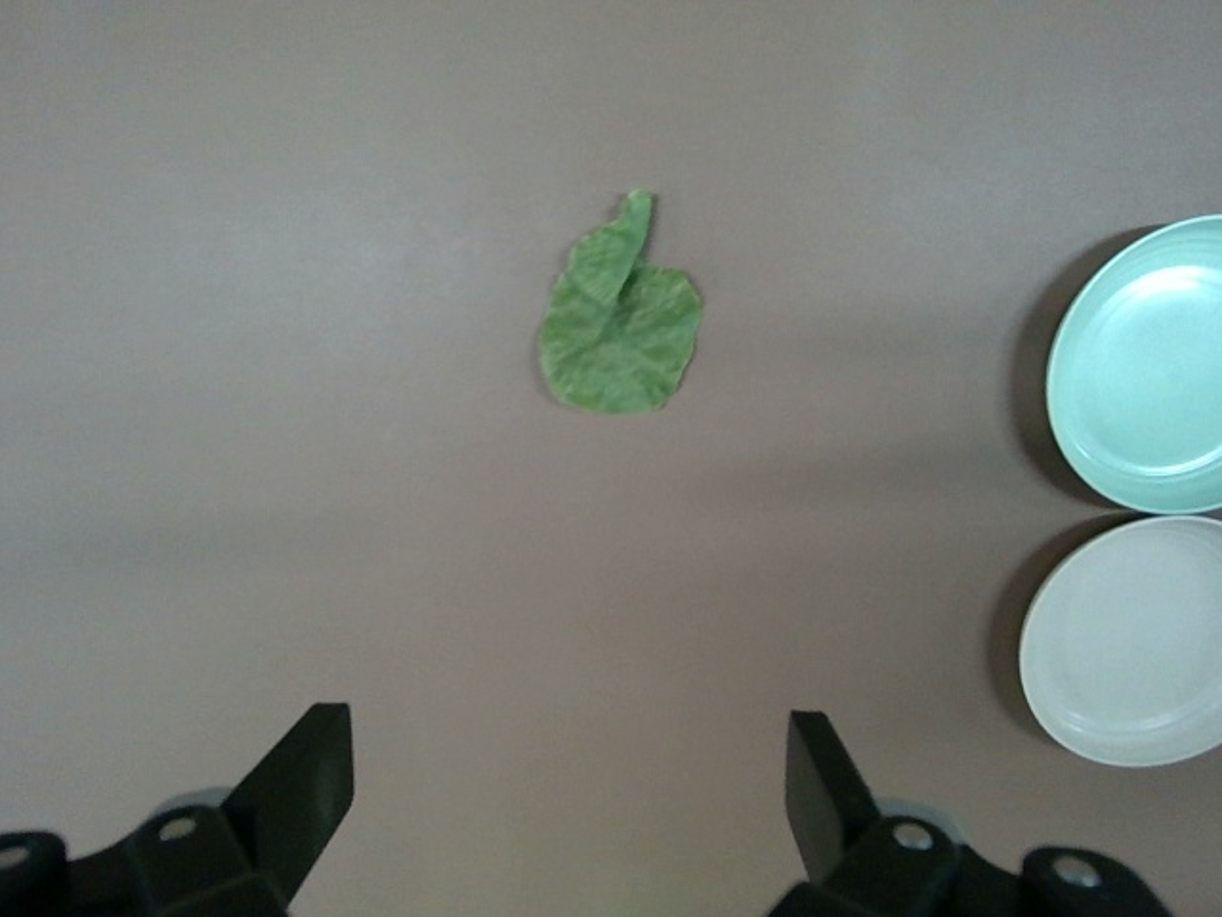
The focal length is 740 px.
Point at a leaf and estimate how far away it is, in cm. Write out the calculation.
Position in the image: (617, 339)
Endpoints: (556, 284), (698, 324)
Size in the image = √((698 - 556)² + (324 - 284)²) = 148 px
True size ≈ 9.9 cm
Distance = focal length · true size / size in the image = 740 · 9.9 / 148 = 49.5 cm
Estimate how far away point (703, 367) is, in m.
0.51
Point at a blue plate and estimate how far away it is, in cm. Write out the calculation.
Position in the image: (1135, 363)
Endpoints: (1134, 243), (1134, 507)
Size in the image = 507 - 243 = 264 px
True size ≈ 17.7 cm
Distance = focal length · true size / size in the image = 740 · 17.7 / 264 = 49.6 cm
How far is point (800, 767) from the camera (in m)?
0.14
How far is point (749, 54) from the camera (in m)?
0.47
